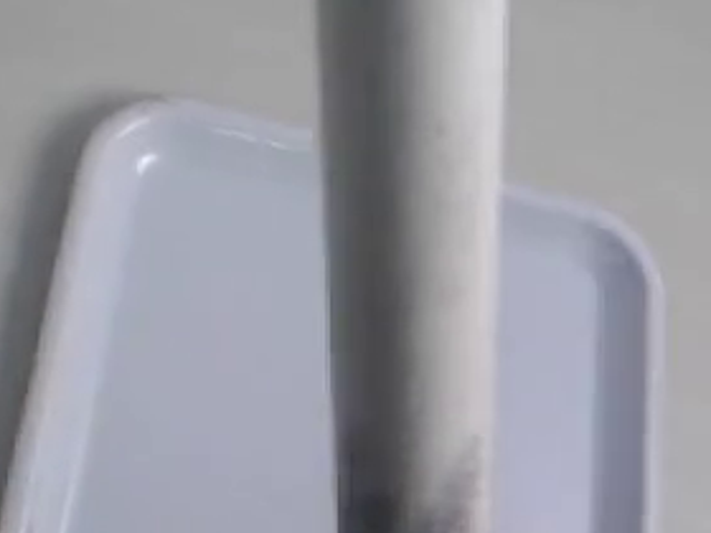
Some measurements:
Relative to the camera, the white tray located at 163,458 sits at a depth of 345 mm.
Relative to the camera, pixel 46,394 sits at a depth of 339 mm.
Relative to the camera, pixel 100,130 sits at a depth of 371 mm.
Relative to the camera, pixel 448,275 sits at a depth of 89 mm.
